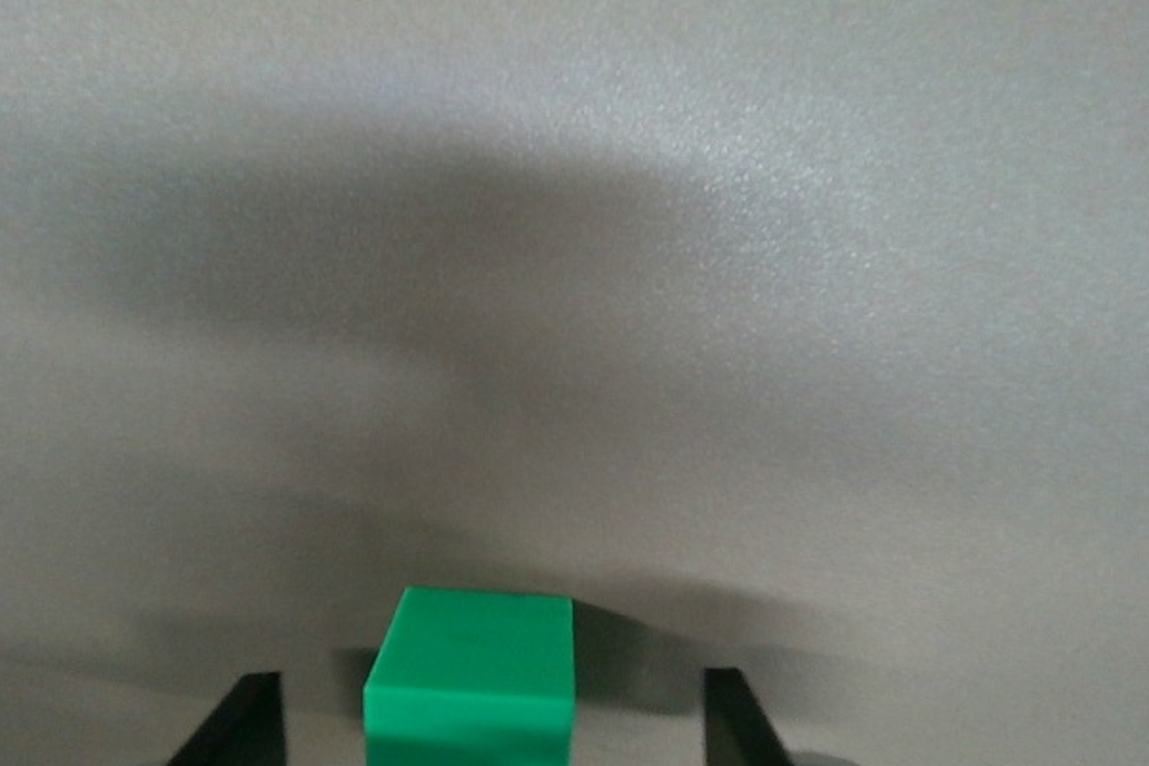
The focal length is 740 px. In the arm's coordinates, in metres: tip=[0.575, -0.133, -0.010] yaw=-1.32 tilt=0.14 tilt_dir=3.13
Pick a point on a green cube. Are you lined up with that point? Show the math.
Green cube: at (472, 680)
Spot straight below the gripper: (494, 684)
Offset right in the picture ≈ 0.000 m
Offset up in the picture ≈ 0.024 m
Picture right, in the arm's axes = (cos(yaw), sin(yaw)) = (cos(-1.32), sin(-1.32)) = (0.248, -0.969)
Picture up, in the arm's axes = (-sin(yaw), cos(yaw)) = (0.969, 0.248)
Move = offset right * picture right + offset up * picture up = 0.000 * (0.248, -0.969) + 0.024 * (0.969, 0.248) = (0.023, 0.006) m
New position = tip + move = (0.575, -0.133) + (0.023, 0.006) = (0.598, -0.127) m
Distance to move = sqrt(0.023^2 + 0.006^2) = 0.024 m
Lined up (within 0.02 m)? 0.024 >= 0.02, so no
